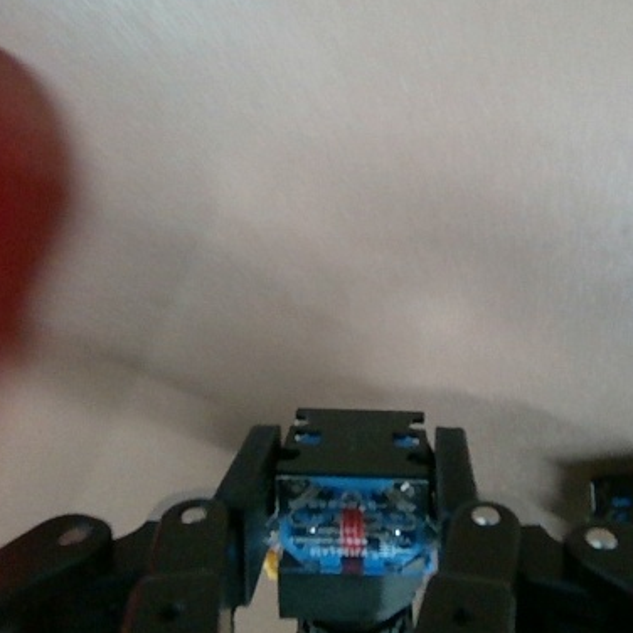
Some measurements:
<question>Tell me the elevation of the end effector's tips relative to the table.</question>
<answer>3.6 cm</answer>
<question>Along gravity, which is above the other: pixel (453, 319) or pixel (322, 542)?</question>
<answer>pixel (322, 542)</answer>
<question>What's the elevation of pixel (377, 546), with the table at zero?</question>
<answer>6.7 cm</answer>
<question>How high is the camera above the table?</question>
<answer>18.3 cm</answer>
